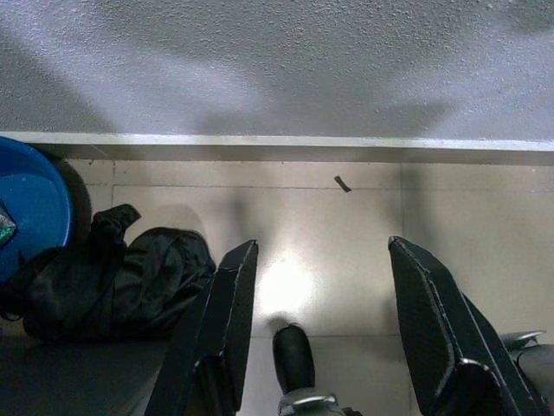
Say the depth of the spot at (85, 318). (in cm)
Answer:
55.5 centimetres
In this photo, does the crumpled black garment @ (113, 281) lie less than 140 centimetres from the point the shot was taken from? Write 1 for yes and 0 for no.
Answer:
1
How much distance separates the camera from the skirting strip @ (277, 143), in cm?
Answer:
60.6 centimetres
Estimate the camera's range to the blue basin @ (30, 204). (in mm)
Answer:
663 millimetres
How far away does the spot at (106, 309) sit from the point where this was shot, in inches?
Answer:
22.7 inches
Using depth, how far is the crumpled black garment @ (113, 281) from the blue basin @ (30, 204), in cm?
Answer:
24.0 centimetres
